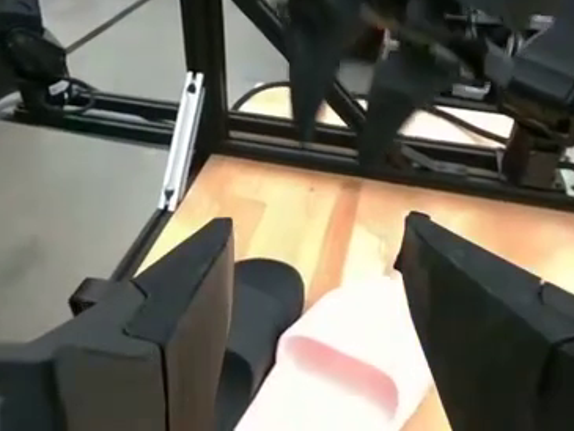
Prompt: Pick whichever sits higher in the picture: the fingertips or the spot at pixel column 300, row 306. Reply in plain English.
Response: In the picture, the fingertips appear higher than the spot at pixel column 300, row 306.

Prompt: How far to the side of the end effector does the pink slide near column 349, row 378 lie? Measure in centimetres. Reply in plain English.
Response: 4.8cm to the right.

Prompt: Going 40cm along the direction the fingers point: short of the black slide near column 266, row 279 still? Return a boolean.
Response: false

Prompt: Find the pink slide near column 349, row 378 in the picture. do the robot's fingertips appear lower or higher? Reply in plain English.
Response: The robot's fingertips are higher in the picture.

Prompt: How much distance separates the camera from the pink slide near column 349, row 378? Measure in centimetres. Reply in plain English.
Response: Depth: 35.9cm.

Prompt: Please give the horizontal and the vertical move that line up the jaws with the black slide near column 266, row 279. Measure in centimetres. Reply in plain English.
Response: Roughly 1.1cm to the left and 19.7cm down.

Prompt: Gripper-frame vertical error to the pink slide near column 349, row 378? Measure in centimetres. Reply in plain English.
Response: Move the gripper 22.1cm down.

